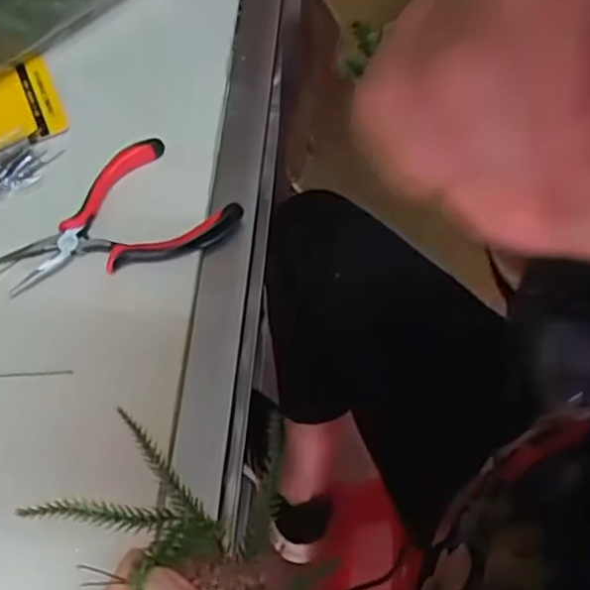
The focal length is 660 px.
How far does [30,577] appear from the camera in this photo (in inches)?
12.41

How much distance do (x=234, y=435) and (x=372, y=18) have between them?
0.994 metres

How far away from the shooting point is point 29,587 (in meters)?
0.313

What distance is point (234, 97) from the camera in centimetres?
48.6

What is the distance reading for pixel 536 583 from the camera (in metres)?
0.315

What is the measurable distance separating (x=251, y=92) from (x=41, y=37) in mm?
153

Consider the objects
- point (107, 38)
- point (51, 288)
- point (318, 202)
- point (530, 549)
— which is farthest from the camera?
point (318, 202)

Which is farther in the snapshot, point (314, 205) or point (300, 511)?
point (300, 511)

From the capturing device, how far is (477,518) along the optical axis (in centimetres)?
40.9

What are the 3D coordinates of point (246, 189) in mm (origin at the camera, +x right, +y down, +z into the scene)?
(-39, -83, 521)

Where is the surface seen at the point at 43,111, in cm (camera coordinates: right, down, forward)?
(-17.2, -12.5, 43.7)

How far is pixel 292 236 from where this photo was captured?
699 mm

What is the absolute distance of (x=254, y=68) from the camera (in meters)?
0.488

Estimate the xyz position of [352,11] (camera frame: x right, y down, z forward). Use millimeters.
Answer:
(106, -536, 1264)

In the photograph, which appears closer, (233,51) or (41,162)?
(41,162)

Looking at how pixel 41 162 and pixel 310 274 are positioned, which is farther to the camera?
pixel 310 274

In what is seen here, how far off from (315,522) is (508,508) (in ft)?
1.675

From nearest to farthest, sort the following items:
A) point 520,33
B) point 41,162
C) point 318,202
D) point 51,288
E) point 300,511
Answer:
1. point 520,33
2. point 51,288
3. point 41,162
4. point 318,202
5. point 300,511

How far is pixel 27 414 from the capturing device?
0.353 meters

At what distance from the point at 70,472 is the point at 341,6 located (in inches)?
44.41

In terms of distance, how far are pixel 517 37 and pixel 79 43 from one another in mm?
426

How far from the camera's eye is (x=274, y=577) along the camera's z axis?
885 mm

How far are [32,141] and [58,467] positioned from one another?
0.214 m
